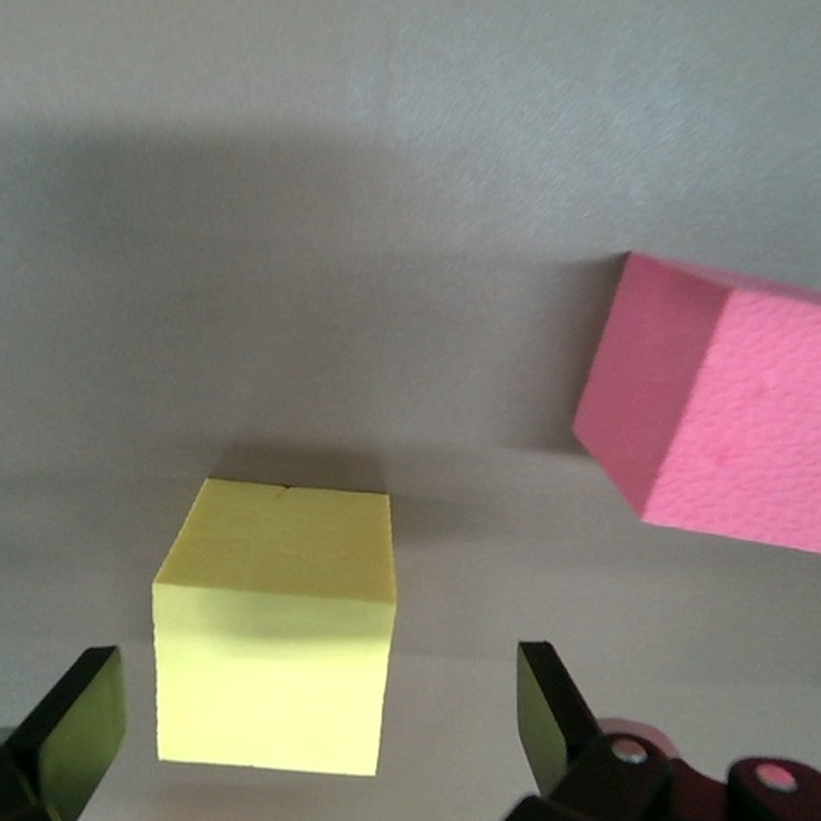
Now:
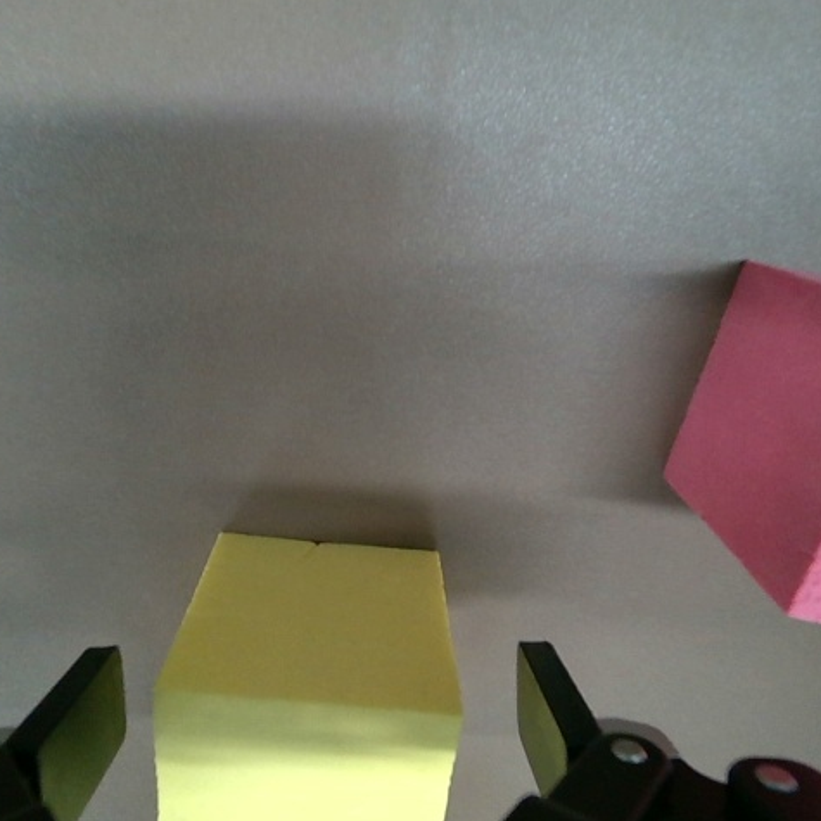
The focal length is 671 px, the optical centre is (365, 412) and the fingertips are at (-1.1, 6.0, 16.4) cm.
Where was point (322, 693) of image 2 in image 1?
[288, 588]
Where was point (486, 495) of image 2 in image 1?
[427, 446]
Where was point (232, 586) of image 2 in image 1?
[216, 517]
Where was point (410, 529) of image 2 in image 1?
[364, 475]
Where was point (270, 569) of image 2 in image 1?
[247, 505]
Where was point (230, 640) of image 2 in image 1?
[214, 553]
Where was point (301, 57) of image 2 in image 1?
[270, 88]
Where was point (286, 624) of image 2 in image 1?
[259, 543]
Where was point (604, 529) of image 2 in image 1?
[525, 475]
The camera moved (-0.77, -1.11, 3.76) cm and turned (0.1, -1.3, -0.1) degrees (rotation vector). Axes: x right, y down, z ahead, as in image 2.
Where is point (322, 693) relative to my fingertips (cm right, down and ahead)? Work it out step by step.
In image 1: (288, 588)
Lens distortion: small
Without the rotation = (288, 588) rotated by (-0.1, 1.3, 0.1) degrees = (303, 589)
Disparity in y = 589 - 693 = -104 px
Pixels from centre = 589 - 412 = 177 px
Depth = (focal length * move down - pixels from centre * move ahead) / disparity = (671 * (-1.11) - 177 * 3.76) / (-104) = (-744.81 - 665.52) / (-104) = -1410.33 / (-104) = 13.6 cm
Right of the camera = (x - centre x) * depth / focal length = (322 - 365) * 13.6 / 671 = -0.9 cm
Down from the camera = (y - centre y) * depth / focal length = (693 - 412) * 13.6 / 671 = 5.7 cm
Offset = (right, down, depth) - fingertips = (-0.9, 5.7, 13.6) - (-1.1, 6.0, 16.4) = (0.2, -0.3, -2.8) cm
Would closing now pinch that exact spot? maybe
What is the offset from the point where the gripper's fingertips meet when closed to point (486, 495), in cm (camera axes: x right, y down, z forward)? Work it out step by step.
In image 1: (427, 446)
Lens distortion: small
Without the rotation = (427, 446) rotated by (-0.1, 1.3, 0.1) degrees = (442, 447)
Disparity in y = 447 - 495 = -48 px
Pixels from centre = 447 - 412 = 35 px
Depth = (focal length * move down - pixels from centre * move ahead) / disparity = (671 * (-1.11) - 35 * 3.76) / (-48) = (-744.81 - 131.6) / (-48) = -876.41 / (-48) = 18.3 cm
Right of the camera = (x - centre x) * depth / focal length = (486 - 365) * 18.3 / 671 = 3.3 cm
Down from the camera = (y - centre y) * depth / focal length = (495 - 412) * 18.3 / 671 = 2.3 cm
Offset = (right, down, depth) - fingertips = (3.3, 2.3, 18.3) - (-1.1, 6.0, 16.4) = (4.4, -3.7, 1.9) cm
Would closing now pinch that exact spot? no
